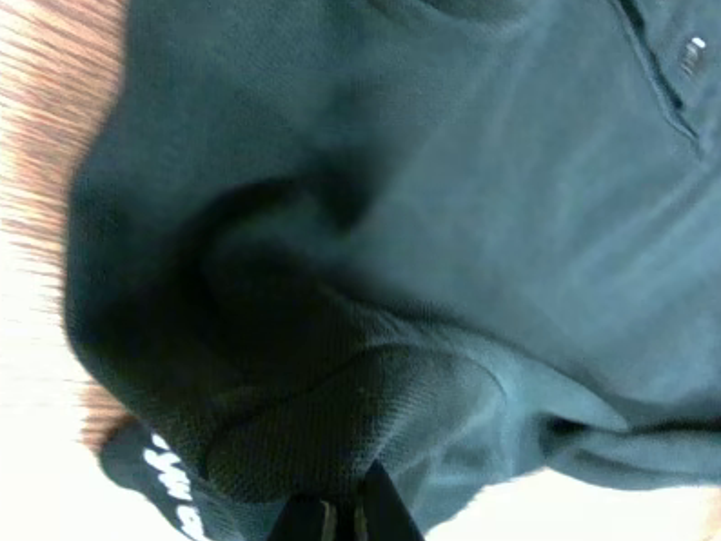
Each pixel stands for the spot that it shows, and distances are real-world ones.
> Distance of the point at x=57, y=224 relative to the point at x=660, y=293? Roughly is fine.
My estimate is 27 centimeters.
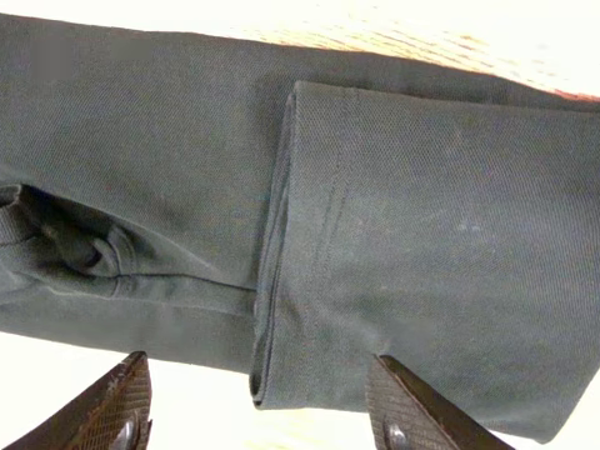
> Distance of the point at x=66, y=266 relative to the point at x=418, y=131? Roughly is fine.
My estimate is 16 centimeters.
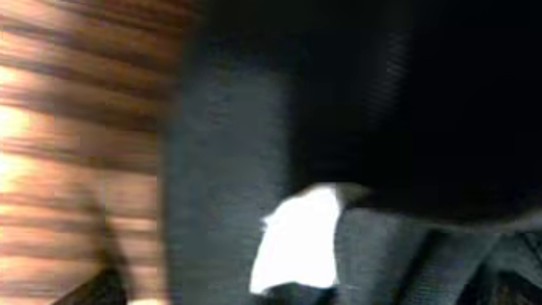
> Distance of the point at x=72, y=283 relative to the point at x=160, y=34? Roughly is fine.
My estimate is 5 centimeters.
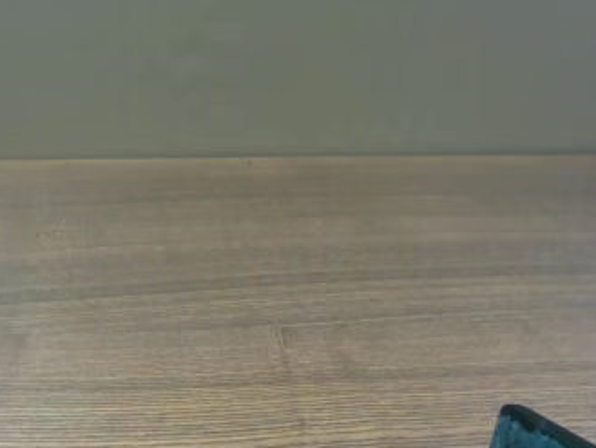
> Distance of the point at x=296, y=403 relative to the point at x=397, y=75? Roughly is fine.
My estimate is 39 centimeters.
